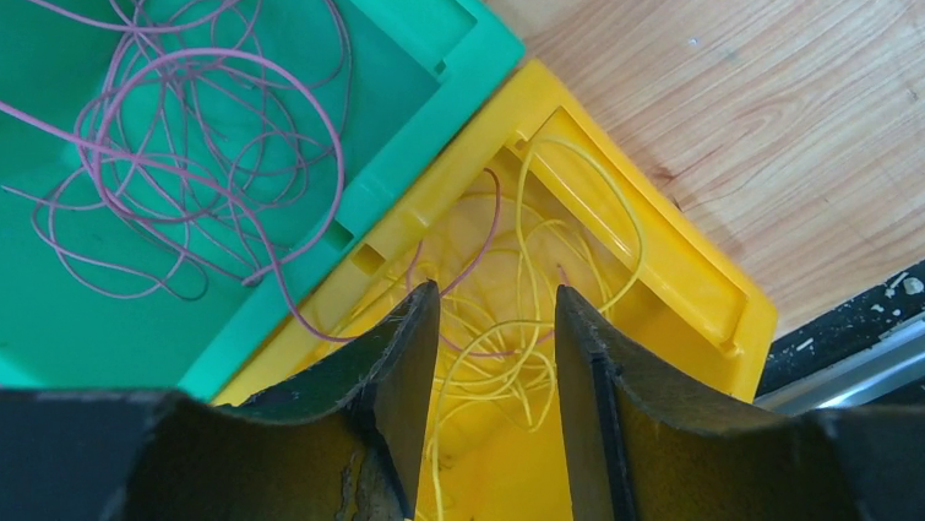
Query: quick check: the adjoining yellow plastic bin at pixel (695,311) left or right of the tool tip
Result: Right
Query: quick check: the green plastic bin at pixel (60,336) left or right of the tool tip
Result: Left
Query: how far is the adjoining yellow plastic bin at pixel (695,311) in front of gripper along the direction its pointing
Result: Around 0.6cm
